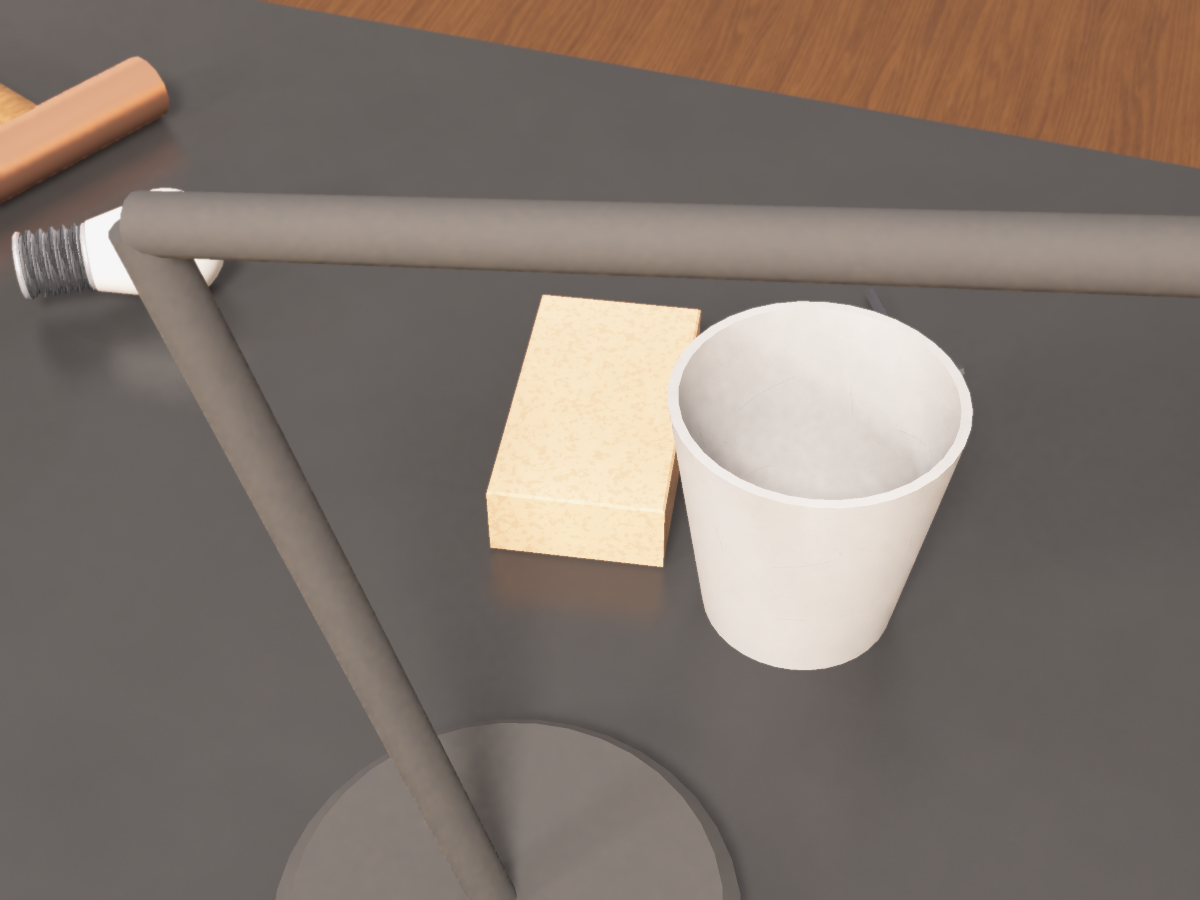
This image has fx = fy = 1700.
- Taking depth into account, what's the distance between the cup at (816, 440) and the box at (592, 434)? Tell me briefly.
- Estimated: 7.3 centimetres.
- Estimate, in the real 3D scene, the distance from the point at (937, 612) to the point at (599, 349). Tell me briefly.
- Straight line: 14.4 centimetres.
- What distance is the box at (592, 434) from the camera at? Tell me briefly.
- Estimated at 54.9 centimetres.
